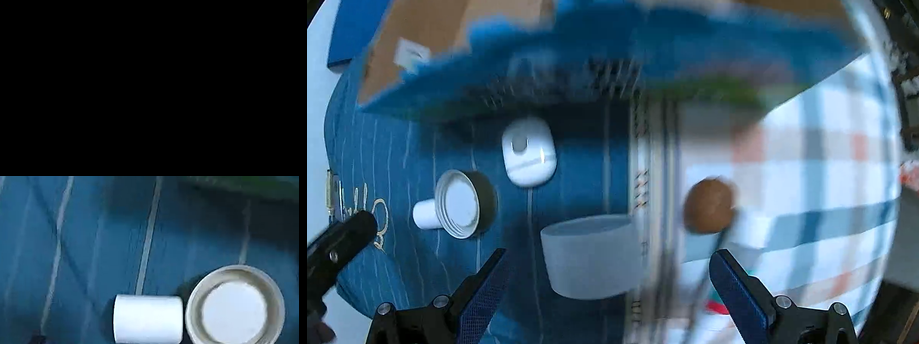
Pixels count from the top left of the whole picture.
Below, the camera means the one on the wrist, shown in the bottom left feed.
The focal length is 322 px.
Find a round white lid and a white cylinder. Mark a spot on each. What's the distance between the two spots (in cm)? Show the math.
Round white lid: pixel (235, 314), depth ~ 20.9 cm
White cylinder: pixel (148, 319), depth ~ 20.6 cm
Difference across the image ~ 5.7 cm
Depth difference = 20.9 - 20.6 = 0.3 cm
Straight-line distance = sqrt(difference across the image**2 + depth difference**2) = sqrt(5.7**2 + 0.3**2) = 5.7 cm
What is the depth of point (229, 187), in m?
0.22
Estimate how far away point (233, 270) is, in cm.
20.8
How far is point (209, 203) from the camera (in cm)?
23.2
